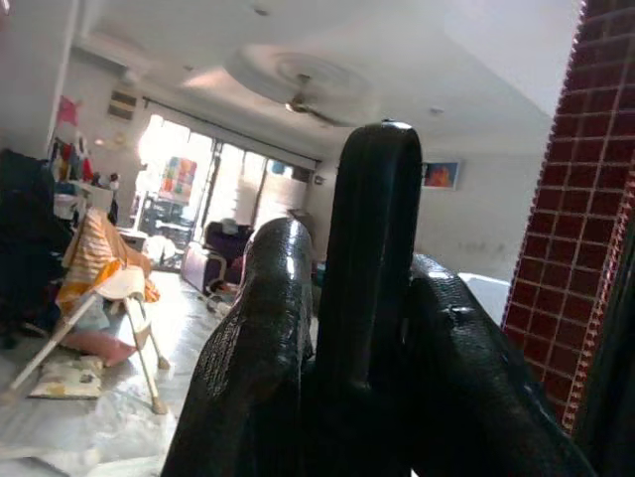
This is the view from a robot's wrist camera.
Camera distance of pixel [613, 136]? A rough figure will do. 757 millimetres
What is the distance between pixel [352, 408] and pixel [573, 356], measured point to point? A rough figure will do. 873 millimetres
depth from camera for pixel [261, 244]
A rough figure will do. 86 millimetres
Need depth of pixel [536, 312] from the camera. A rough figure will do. 828 millimetres
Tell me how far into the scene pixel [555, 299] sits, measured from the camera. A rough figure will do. 805 millimetres
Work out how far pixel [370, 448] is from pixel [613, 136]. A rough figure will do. 908 millimetres
